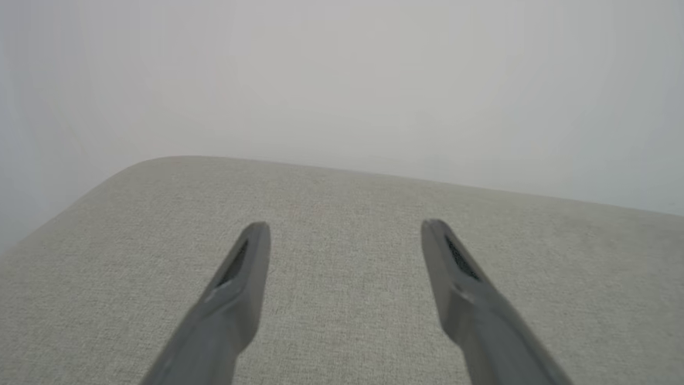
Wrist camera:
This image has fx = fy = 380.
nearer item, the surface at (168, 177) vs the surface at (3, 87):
the surface at (168, 177)
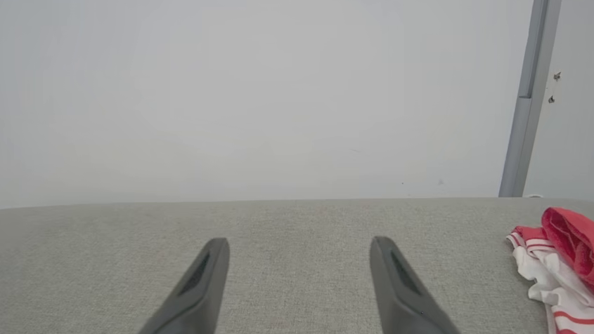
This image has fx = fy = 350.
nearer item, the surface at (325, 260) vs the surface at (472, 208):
the surface at (325, 260)
